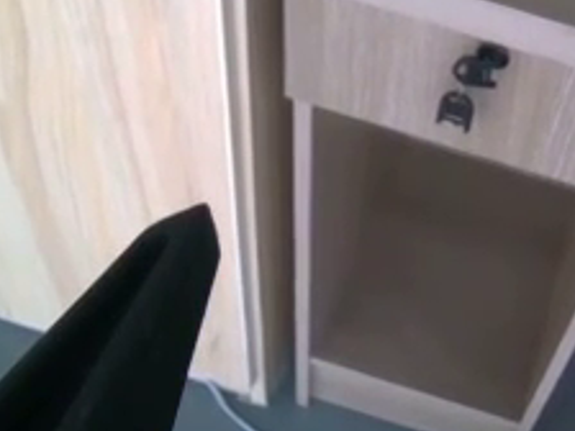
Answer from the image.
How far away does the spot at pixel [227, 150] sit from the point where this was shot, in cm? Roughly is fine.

71

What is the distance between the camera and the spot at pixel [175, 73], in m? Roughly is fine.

0.66

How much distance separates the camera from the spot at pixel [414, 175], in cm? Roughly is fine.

119

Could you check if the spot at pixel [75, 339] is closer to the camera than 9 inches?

yes

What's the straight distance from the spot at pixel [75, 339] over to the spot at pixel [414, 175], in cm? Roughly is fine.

110

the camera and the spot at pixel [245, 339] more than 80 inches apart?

no

